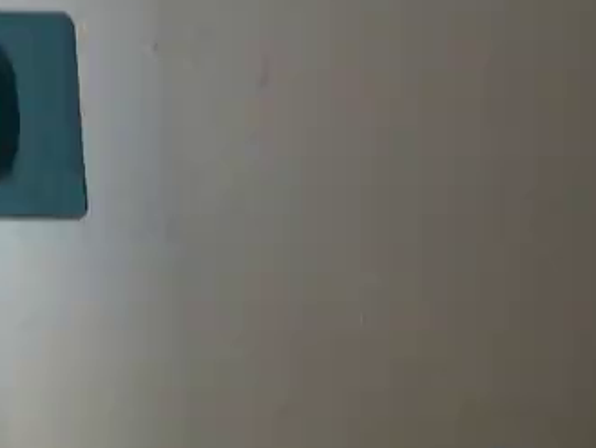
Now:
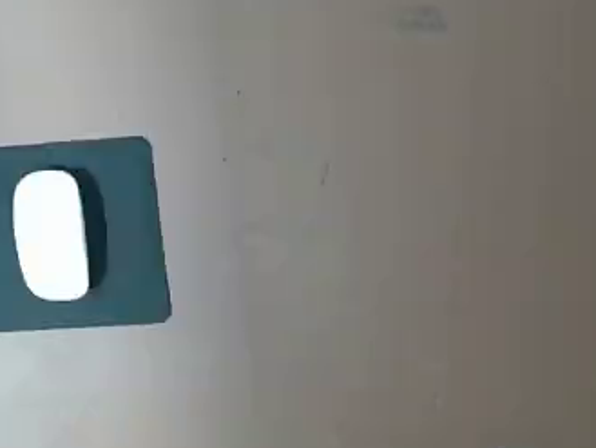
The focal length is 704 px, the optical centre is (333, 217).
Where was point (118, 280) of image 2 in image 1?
[30, 170]
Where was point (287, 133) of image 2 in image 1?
[227, 25]
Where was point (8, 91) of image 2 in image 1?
out of view
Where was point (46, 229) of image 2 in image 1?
out of view
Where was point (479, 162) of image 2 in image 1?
[428, 77]
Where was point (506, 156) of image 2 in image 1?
[456, 74]
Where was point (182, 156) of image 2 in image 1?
[108, 40]
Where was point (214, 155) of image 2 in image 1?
[145, 41]
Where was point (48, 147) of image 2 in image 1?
out of view
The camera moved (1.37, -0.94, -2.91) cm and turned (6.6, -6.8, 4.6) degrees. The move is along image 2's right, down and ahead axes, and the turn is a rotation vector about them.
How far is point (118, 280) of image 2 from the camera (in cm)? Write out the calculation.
Match in image 1: (30, 170)
Lens distortion: small
Without the rotation = (30, 170) rotated by (-6.6, 6.8, -4.6) degrees = (125, 272)
Shift in y = 272 − 280 = -8 px, too small to triangulate
Depth ≈ 61.5 cm
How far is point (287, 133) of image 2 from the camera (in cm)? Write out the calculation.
Match in image 1: (227, 25)
Lens distortion: small
Without the rotation = (227, 25) rotated by (-6.6, 6.8, -4.6) degrees = (302, 117)
Shift in y = 117 − 133 = -16 px
Pixels from centre = 117 − 217 = -100 px
Depth = (focal length × move down − pixels from centre × move ahead) ÷ shift = (704 × (-0.94) − (-100) × (-2.91)) ÷ (-16) = (-661.76 − 291) ÷ (-16) = -952.76 ÷ (-16) = 59.5 cm
